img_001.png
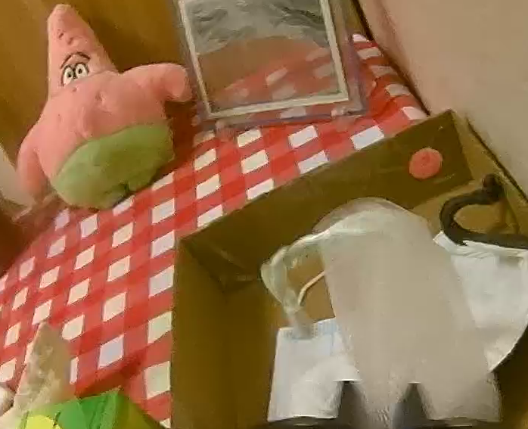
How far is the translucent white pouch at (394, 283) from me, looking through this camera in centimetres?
14.7 cm
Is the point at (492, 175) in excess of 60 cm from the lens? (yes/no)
no
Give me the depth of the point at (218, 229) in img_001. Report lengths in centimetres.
40.3 cm
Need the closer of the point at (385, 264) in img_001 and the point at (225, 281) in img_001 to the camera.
the point at (385, 264) in img_001
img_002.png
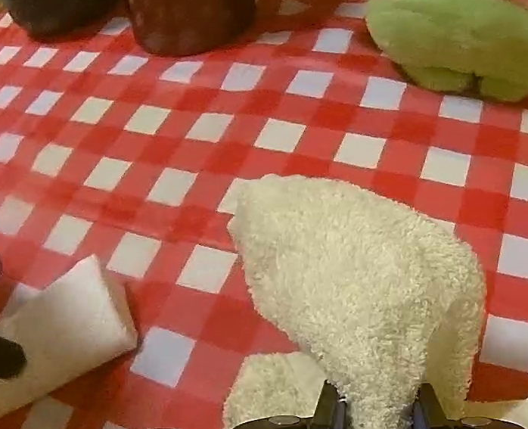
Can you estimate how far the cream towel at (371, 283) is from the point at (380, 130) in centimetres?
23.3 cm
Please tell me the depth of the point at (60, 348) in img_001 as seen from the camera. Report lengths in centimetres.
40.7 cm
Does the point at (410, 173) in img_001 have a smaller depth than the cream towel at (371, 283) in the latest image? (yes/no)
no
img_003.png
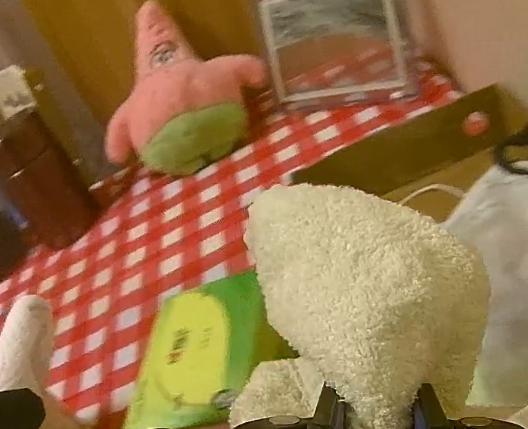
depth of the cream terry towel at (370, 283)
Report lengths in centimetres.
14.2 cm
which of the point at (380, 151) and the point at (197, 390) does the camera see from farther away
the point at (380, 151)
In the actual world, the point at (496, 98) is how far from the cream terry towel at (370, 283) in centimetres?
41.9 cm
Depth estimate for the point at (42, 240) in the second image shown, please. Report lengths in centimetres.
35.0 cm
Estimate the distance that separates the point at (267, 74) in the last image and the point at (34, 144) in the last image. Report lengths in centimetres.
34.2 cm
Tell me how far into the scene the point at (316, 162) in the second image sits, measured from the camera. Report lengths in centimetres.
34.9 cm
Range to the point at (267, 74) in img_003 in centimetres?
76.7 cm
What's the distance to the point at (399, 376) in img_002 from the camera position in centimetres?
12.5 cm
